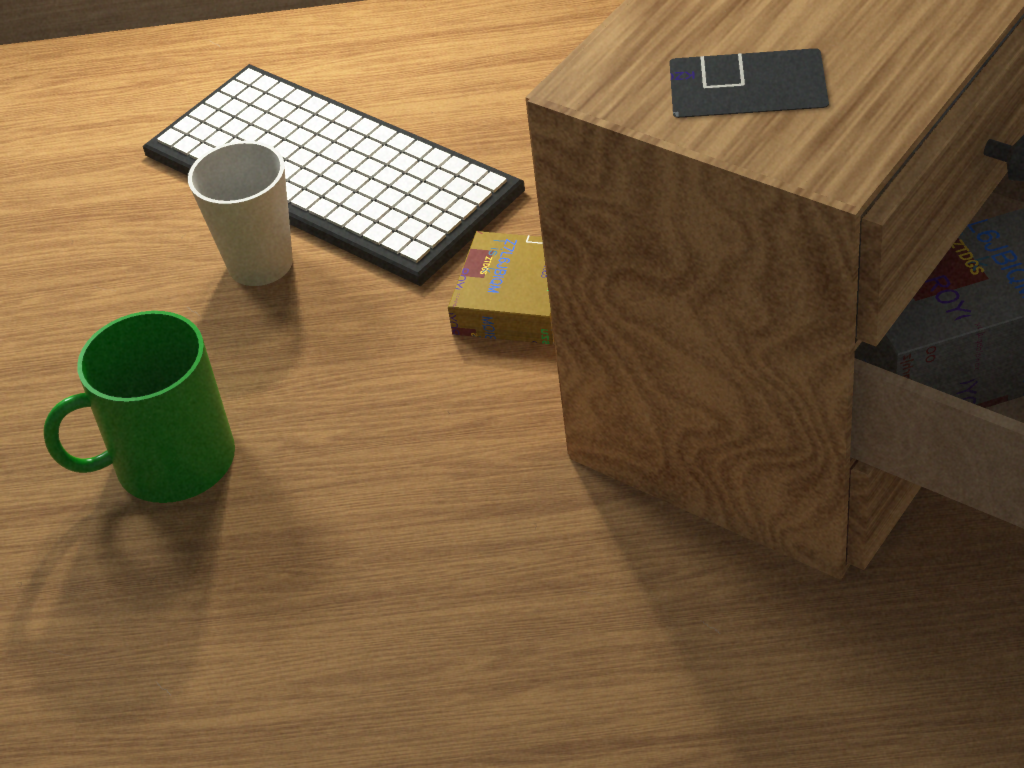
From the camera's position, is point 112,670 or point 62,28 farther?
point 62,28

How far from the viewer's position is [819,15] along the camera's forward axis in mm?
1097

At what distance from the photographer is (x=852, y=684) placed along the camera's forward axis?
1137mm

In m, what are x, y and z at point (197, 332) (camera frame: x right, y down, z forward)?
(-0.211, -0.035, 1.261)

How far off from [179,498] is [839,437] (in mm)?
465

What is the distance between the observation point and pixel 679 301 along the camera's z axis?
3.624 ft

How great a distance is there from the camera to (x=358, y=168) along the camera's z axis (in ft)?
4.92

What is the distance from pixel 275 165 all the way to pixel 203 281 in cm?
11.1

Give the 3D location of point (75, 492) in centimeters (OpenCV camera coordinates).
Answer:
(-30.4, 7.6, 131.1)

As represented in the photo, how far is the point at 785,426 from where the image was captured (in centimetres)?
112.3

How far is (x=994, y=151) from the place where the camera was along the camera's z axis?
3.525 ft

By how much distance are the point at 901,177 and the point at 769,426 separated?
0.640 feet

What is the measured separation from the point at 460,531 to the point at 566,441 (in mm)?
97

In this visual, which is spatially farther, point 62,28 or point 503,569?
point 62,28

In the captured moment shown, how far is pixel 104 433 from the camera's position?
1265mm

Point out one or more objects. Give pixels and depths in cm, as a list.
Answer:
- keyboard [348, 172]: 149.9 cm
- card [748, 83]: 105.7 cm

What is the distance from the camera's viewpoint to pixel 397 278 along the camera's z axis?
1431 millimetres

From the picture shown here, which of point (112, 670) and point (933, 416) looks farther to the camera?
point (112, 670)
